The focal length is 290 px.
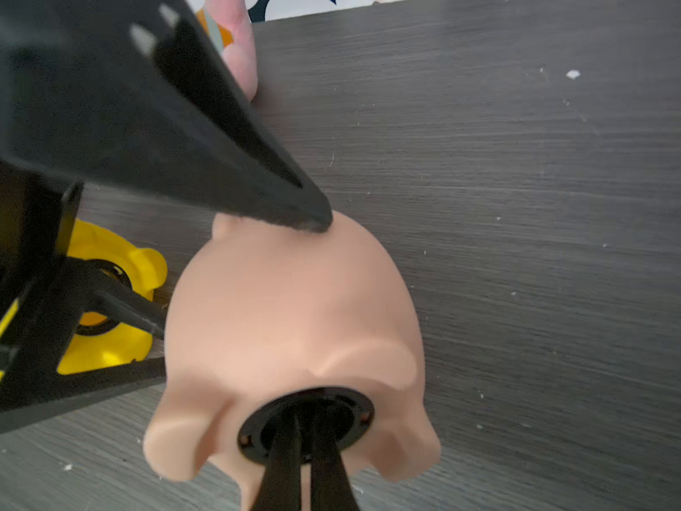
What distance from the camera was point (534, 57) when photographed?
0.236 meters

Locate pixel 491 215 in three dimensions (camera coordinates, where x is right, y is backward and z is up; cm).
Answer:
(9.7, -19.6, 2.4)

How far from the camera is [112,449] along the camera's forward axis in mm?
191

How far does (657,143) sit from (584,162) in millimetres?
39

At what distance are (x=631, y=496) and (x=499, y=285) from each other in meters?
0.098

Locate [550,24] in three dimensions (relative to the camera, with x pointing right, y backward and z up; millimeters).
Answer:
(166, -244, 172)

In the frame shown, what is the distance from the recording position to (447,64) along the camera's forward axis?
253 millimetres

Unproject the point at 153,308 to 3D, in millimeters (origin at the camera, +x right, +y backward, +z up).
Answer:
(-94, -137, -25)

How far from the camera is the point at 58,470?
0.636 feet

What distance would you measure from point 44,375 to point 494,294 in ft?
0.710

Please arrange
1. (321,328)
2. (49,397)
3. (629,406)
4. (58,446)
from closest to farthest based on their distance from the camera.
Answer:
(321,328) → (49,397) → (629,406) → (58,446)

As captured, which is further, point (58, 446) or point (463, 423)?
point (58, 446)

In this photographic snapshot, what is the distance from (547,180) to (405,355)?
0.597 feet

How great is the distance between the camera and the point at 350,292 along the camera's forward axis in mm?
80

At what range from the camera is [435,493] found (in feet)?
0.487

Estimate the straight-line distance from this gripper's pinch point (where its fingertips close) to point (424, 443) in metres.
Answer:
0.037

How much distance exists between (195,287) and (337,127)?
0.680ft

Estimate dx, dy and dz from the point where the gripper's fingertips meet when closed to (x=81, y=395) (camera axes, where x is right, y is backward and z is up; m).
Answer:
(-0.092, -0.006, 0.001)

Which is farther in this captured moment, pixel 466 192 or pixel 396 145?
pixel 396 145

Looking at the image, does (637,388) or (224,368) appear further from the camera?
(637,388)

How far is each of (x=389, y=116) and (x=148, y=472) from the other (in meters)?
0.305

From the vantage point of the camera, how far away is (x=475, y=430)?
0.508ft

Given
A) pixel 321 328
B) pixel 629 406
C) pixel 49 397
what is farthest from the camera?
pixel 629 406

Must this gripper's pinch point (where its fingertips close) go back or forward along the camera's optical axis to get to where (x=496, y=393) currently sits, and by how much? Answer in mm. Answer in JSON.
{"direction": "forward", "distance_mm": 64}

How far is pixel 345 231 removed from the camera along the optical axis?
0.096 meters

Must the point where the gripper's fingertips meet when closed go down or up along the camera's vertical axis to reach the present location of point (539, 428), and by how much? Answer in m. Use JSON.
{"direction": "down", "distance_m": 0.029}

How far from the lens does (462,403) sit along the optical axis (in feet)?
0.526
